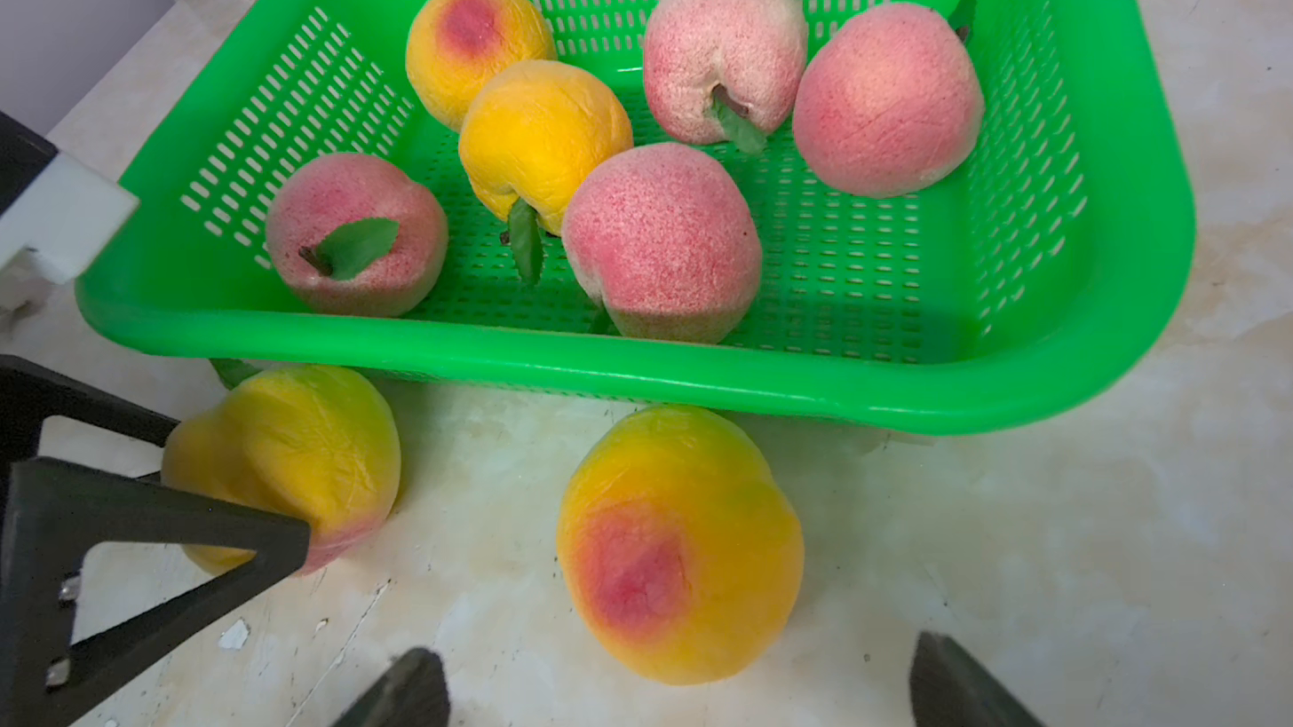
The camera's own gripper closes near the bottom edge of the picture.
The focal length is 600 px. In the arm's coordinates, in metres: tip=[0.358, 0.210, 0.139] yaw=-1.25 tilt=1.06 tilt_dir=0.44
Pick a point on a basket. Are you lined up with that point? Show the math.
Basket: pixel (675, 384)
Where the gripper would land if it went straight down: (761, 726)
Error right in the picture ≈ -0.008 m
Error up in the picture ≈ 0.066 m
Picture right, in the arm's axes = (cos(yaw), sin(yaw)) = (cos(-1.25), sin(-1.25)) = (0.315, -0.949)
Picture up, in the arm's axes = (-sin(yaw), cos(yaw)) = (0.949, 0.315)
Move = error right × picture right + error up × picture up = -0.008 × (0.315, -0.949) + 0.066 × (0.949, 0.315) = (0.060, 0.028) m
New position = tip + move = (0.358, 0.210) + (0.060, 0.028) = (0.418, 0.238) m
Length of the move = √(0.060² + 0.028²) = 0.066 m
Lined up (within 0.02 m)? 0.066 ≥ 0.02, so no
